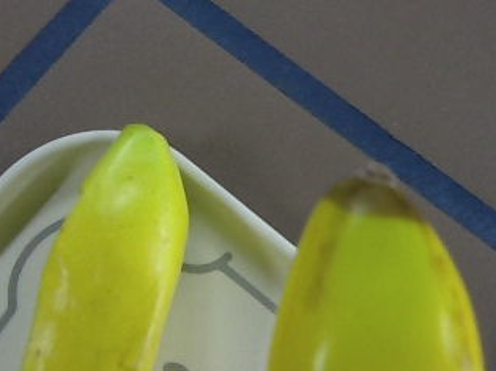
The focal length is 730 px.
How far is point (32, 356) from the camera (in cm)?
16.4
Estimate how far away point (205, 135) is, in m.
0.215
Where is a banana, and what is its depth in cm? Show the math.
Pixel: (107, 280)
Endpoints: (41, 281), (168, 311)
Apparent size = sqrt((168 - 41)^2 + (311 - 281)^2) = 130 px
Physical size ≈ 3.0 cm
Distance from the camera = focal length * physical size / apparent size = 730 * 3.0 / 130 = 16.8 cm
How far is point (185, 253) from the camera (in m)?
0.203
